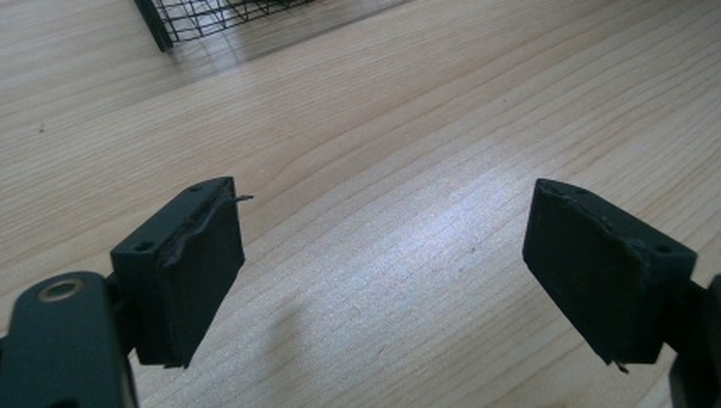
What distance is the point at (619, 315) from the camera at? I'd say 71 millimeters.
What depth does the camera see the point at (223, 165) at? 163 millimeters from the camera.
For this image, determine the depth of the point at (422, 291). Maybe 133 millimeters.
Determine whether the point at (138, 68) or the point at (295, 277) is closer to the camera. The point at (295, 277), by the look of it.
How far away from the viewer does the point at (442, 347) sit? The point at (442, 347) sits about 123 millimeters away.
